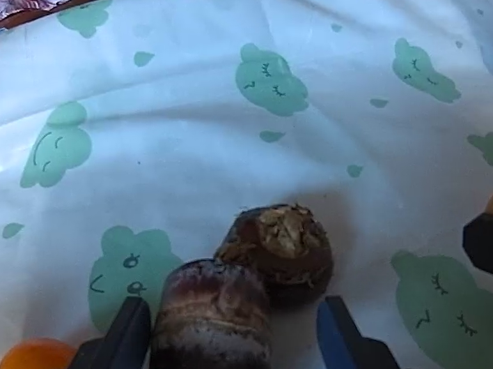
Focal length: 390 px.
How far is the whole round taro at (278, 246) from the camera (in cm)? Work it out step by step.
Actual size: about 4.2 cm
Edge pixels: (239, 214), (327, 286)
Size in the image = sqrt((327 - 239)^2 + (286 - 214)^2) = 114 px
Distance from the camera = focal length * actual size / size in the image = 390 * 4.2 / 114 = 14.4 cm
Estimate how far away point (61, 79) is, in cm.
24.1
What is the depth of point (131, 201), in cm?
19.2
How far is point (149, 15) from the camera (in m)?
0.25
